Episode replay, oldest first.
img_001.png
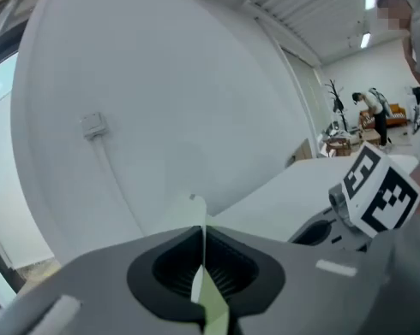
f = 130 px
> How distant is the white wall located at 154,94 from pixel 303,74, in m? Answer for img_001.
3.376
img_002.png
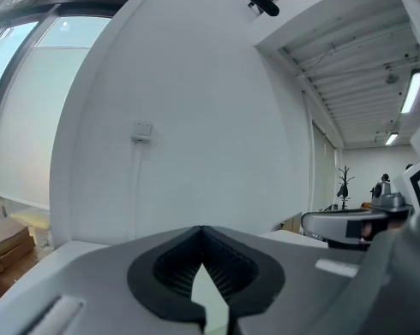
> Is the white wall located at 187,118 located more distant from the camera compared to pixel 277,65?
No.
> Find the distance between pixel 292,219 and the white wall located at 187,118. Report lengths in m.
1.313
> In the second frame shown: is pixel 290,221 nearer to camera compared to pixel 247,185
No.
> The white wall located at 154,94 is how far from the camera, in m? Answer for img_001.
0.480
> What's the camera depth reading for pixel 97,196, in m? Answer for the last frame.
0.413
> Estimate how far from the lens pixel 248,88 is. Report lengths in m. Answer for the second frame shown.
0.901
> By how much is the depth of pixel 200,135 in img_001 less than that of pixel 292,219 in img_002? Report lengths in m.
0.550
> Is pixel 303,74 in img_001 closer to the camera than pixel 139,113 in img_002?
No.
